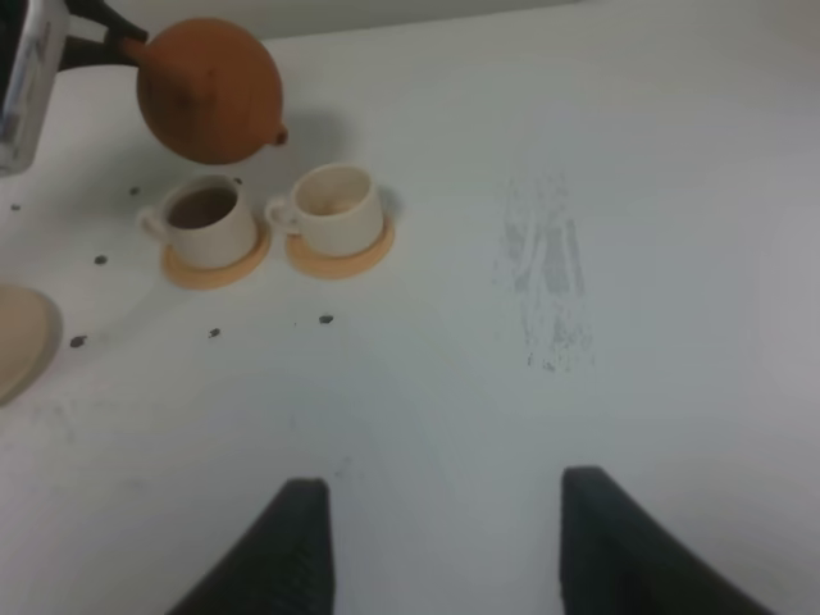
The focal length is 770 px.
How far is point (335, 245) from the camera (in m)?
0.49
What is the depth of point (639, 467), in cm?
38.3
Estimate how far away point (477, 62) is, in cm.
64.4
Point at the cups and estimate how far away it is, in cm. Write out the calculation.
Pixel: (206, 222)
Opposite edges: (178, 187), (226, 264)
Size in pixels = sqrt((226 - 178)**2 + (264 - 187)**2) = 91 px
Real size ~ 6.1 cm
Distance = focal length * real size / size in pixels = 770 * 6.1 / 91 = 51.6 cm
